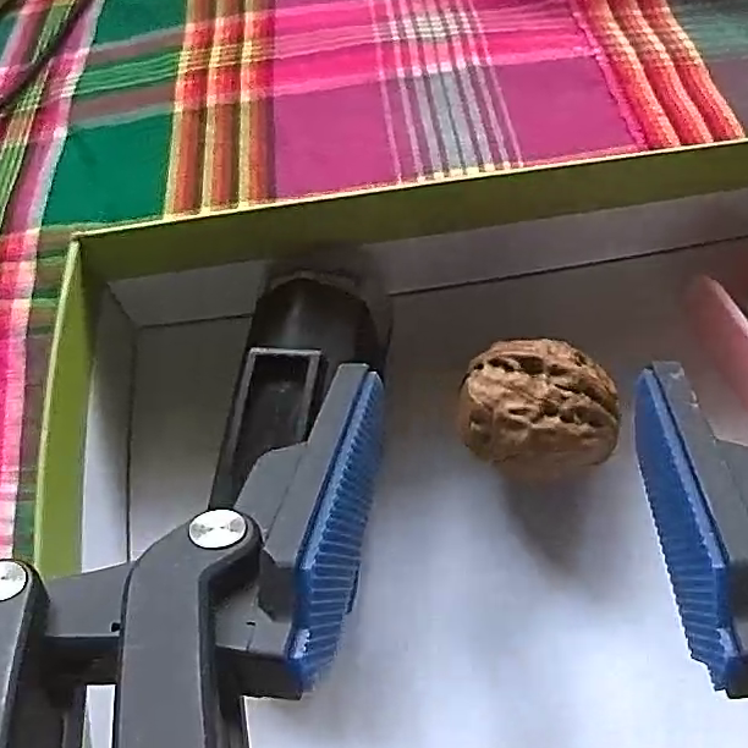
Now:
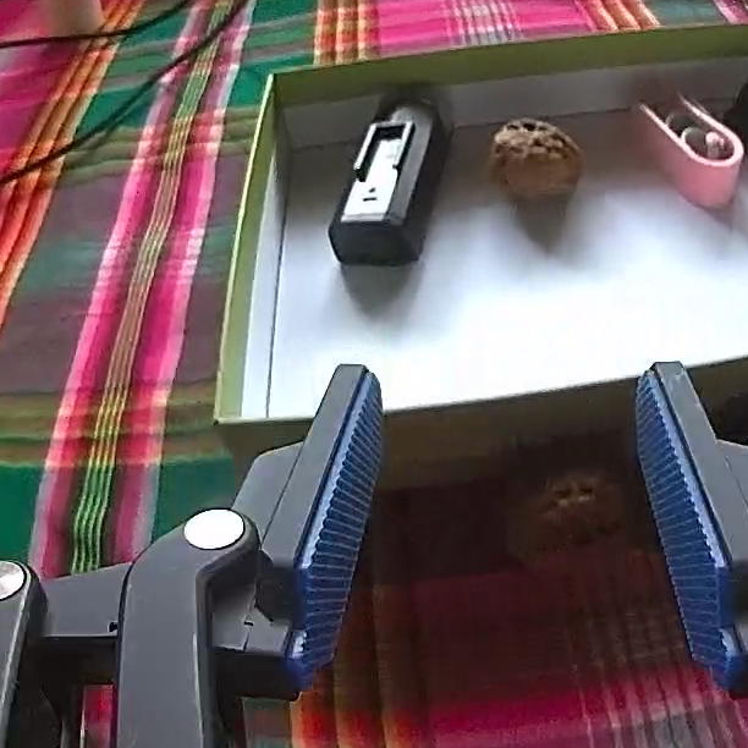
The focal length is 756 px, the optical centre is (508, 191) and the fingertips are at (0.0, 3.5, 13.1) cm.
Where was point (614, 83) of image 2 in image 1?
[654, 222]
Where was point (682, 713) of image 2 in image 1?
out of view
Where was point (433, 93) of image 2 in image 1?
[354, 261]
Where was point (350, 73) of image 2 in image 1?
[212, 229]
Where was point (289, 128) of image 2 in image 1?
[122, 305]
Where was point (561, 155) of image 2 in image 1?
[588, 425]
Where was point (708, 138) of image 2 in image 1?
out of view
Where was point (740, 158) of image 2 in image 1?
out of view
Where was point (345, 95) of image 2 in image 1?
[206, 261]
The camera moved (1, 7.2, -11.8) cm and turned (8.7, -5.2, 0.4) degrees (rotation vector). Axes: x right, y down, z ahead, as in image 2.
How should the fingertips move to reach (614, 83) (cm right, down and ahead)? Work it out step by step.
Match in image 1: (654, 222)
Lens distortion: small
Corrected for the turn = (654, 222) rotated by (-8.7, 5.2, -0.4) degrees = (731, 339)
Parallax in y = 339 - 83 = 256 px
Pixels from centre = 339 - 191 = 148 px
Depth = (focal length × move down - pixels from centre × move ahead) / parallax = (756 × 7.2 - 148 × (-11.8)) / 256 = (5443.2 - (-1746.4)) / 256 = 7189.6 / 256 = 28.1 cm
Right of the camera = (x - centre x) × depth / focal length = (614 - 508) × 28.1 / 756 = 3.9 cm
Down from the camera = (y - centre y) × depth / focal length = (83 - 191) × 28.1 / 756 = -4.0 cm
Offset = (right, down, depth) - fingertips = (3.9, -4.0, 28.1) - (0.0, 3.5, 13.1) = (3.9, -7.5, 15.0) cm
If I closed now, would that point be between the fingertips? no
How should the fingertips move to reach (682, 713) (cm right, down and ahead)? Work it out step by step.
Match in image 1: out of view, so can't triangulate
Estimated depth ≈ 12.9 cm
Right of the camera ≈ 3.7 cm
Down from the camera ≈ 11.0 cm
Offset = (right, down, depth) - fingertips = (3.7, 11.0, 12.9) - (0.0, 3.5, 13.1) = (3.7, 7.5, -0.2) cm
If I closed now, would that point be between the fingertips? no
